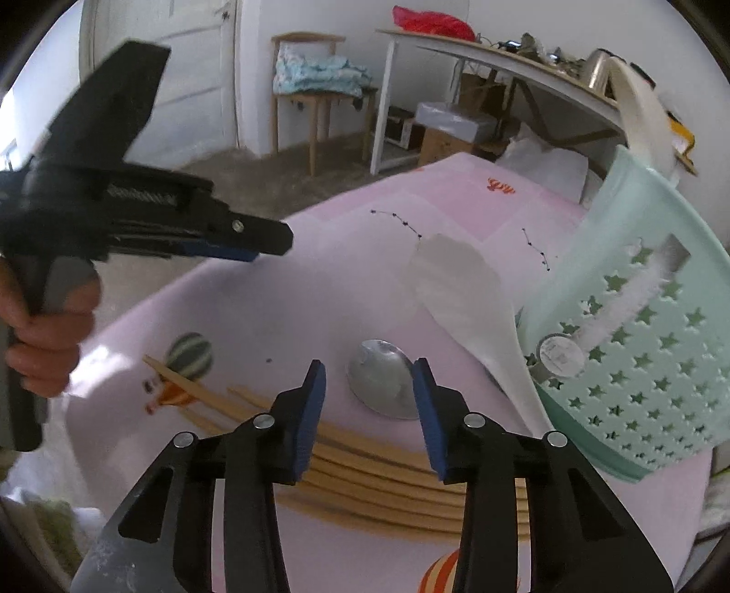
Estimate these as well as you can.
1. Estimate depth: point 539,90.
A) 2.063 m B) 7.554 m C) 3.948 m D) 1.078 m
D)
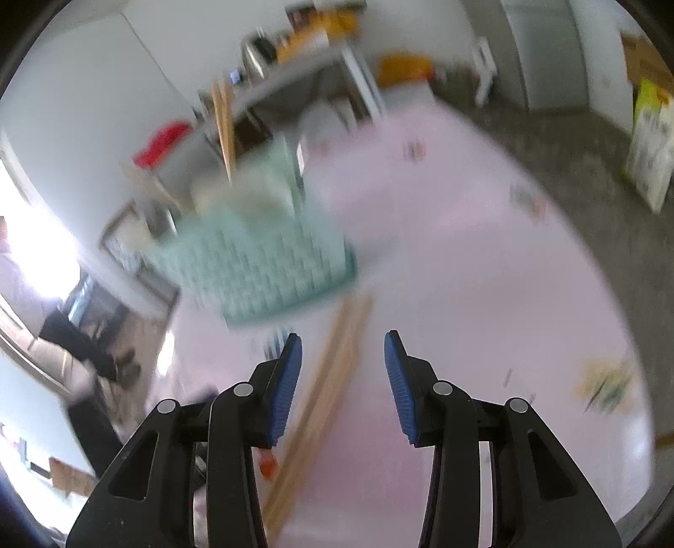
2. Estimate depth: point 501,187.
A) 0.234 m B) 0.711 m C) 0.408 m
A)
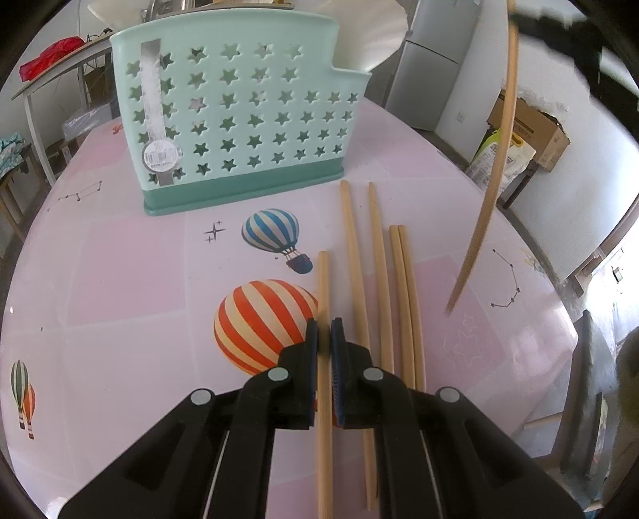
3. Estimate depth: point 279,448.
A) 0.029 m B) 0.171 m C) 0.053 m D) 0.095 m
D)
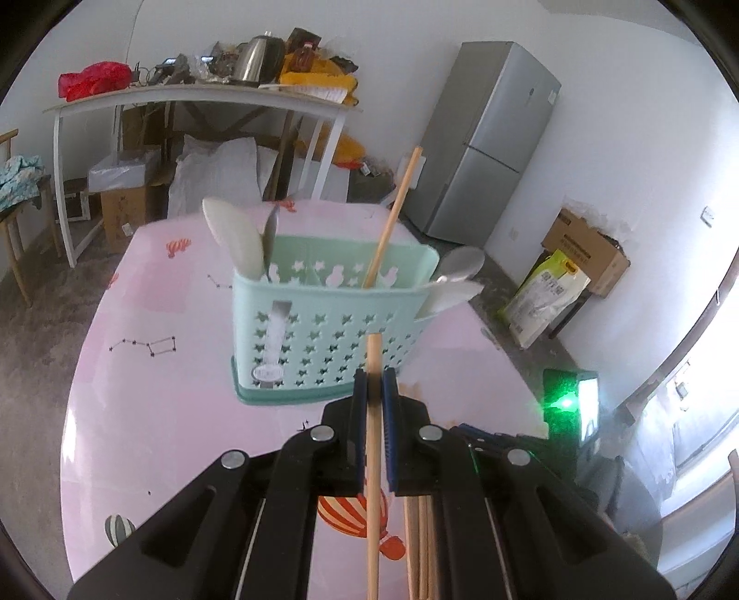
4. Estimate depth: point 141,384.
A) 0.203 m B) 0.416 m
A)
